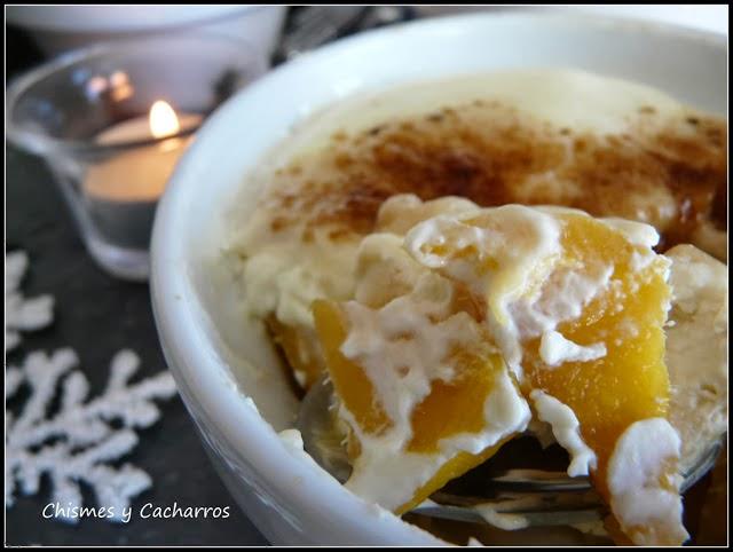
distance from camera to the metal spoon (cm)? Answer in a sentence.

Relative to the camera, the metal spoon sits at a depth of 15.1 centimetres.

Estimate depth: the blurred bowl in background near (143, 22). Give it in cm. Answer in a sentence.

The camera is separated from the blurred bowl in background near (143, 22) by 28.0 centimetres.

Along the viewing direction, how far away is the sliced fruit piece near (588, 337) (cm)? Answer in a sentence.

Relative to the camera, the sliced fruit piece near (588, 337) sits at a depth of 14.2 centimetres.

